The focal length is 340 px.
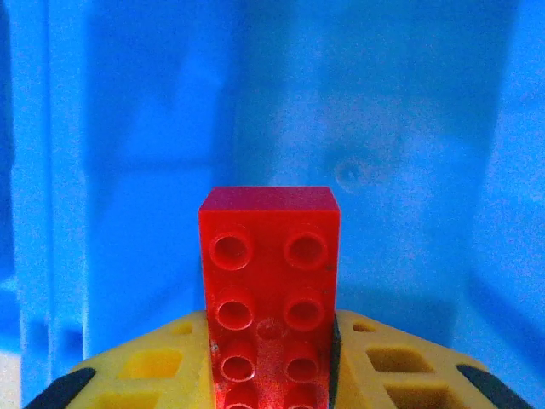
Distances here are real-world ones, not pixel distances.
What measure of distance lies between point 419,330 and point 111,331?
0.151 meters

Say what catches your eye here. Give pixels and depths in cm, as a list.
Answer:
- red brick [269, 264]: 7.8 cm

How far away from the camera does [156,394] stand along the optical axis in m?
0.056

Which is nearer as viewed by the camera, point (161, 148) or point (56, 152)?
point (56, 152)

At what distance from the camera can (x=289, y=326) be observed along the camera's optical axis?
82 mm

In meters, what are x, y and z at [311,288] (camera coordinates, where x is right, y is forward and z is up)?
(0.010, 0.080, -0.020)

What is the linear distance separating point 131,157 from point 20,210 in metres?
0.033

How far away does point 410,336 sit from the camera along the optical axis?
74 mm

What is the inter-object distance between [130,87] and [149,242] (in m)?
0.051

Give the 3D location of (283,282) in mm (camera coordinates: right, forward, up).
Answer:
(3, 79, -18)

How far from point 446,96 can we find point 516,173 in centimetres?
4.9

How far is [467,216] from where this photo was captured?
0.163 m

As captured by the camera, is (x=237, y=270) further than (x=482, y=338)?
No

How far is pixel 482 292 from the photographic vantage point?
0.168m

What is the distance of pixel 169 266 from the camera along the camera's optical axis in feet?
0.424

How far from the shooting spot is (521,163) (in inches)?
6.07

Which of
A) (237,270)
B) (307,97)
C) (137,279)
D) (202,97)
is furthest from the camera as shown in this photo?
(307,97)

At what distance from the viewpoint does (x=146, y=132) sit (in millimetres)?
108
